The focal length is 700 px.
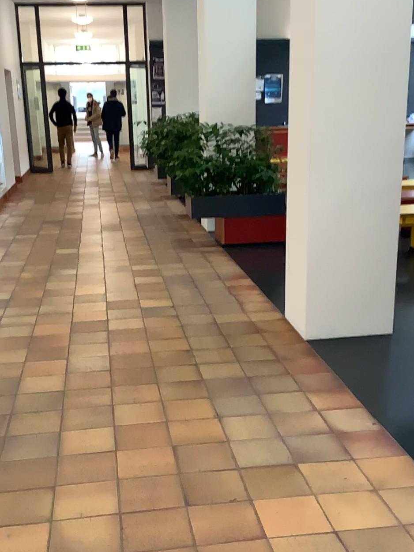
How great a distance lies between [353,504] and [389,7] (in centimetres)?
283

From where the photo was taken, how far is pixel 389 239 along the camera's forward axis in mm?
4471

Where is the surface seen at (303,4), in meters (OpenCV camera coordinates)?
(0.55, -1.54, 4.07)

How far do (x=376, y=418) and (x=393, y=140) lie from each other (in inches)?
70.9

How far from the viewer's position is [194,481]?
282 centimetres

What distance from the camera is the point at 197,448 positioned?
3.09 metres

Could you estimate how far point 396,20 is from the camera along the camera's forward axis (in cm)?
412

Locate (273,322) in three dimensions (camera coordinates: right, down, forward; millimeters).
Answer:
(462, 320, 4847)

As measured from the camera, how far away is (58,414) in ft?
11.3

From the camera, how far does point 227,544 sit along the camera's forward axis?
95.0 inches

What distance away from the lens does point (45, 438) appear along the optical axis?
3.20 meters

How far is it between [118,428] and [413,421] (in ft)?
4.60

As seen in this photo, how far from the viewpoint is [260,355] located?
13.9 feet

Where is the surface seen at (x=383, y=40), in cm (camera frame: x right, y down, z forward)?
(102, -136, 413)

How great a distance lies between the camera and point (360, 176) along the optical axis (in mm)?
4311

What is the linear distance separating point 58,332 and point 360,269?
79.1 inches

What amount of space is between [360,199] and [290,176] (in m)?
0.45
